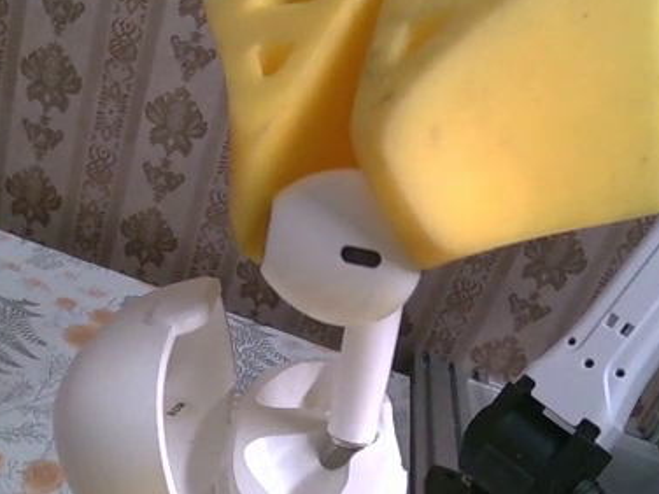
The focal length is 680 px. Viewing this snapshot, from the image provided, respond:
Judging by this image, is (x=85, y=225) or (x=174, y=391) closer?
(x=174, y=391)

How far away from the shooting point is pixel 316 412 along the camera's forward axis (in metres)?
0.084

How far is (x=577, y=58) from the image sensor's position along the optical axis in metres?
0.064

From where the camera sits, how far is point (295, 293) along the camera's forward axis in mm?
70

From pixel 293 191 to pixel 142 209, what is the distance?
28.55 inches

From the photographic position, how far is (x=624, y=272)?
0.427 m

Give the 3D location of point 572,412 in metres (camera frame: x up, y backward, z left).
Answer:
(-0.101, -0.411, -0.147)

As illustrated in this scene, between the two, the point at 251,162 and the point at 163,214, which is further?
the point at 163,214

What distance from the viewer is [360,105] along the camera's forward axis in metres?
0.063

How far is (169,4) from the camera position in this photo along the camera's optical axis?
2.256 ft

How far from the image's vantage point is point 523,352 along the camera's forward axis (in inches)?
30.23

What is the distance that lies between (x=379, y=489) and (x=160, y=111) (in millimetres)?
699

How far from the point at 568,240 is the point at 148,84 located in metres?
0.464

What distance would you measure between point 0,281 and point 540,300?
0.550 meters

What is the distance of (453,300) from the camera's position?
0.756 metres

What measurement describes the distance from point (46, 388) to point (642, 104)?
1.730 feet

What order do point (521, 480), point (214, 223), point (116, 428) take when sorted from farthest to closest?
point (214, 223)
point (521, 480)
point (116, 428)

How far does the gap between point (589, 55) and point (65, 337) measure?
58.6cm

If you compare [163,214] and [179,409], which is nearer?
[179,409]

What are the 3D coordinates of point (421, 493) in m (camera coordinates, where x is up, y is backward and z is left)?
(-0.204, -0.553, -0.076)

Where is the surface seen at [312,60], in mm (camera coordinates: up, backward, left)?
(19, -71, 2)

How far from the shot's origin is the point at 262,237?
7.4 cm

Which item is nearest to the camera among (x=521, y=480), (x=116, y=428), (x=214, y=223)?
(x=116, y=428)
